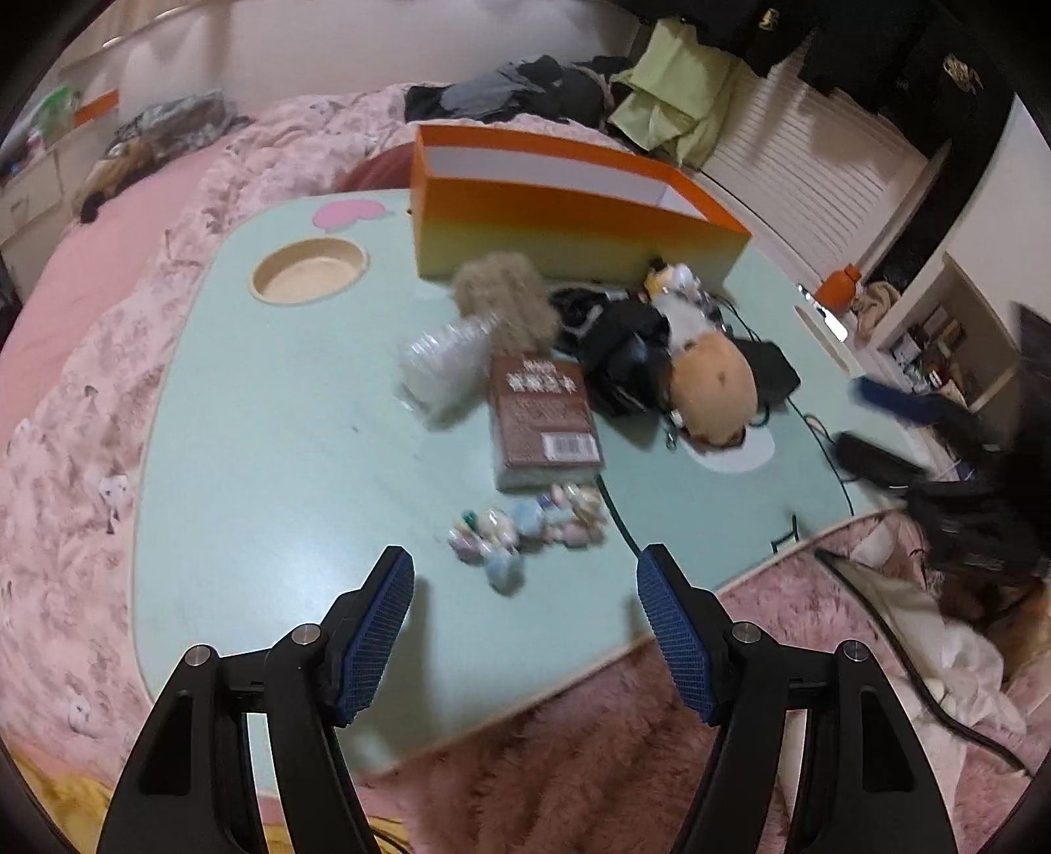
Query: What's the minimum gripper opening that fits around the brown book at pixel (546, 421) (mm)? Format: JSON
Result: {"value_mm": 41}
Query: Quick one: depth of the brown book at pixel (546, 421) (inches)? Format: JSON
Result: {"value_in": 6.2}
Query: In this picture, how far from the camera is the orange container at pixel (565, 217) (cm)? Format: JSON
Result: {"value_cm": 20.4}
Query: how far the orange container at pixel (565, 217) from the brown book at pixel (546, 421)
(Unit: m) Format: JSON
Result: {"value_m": 0.130}
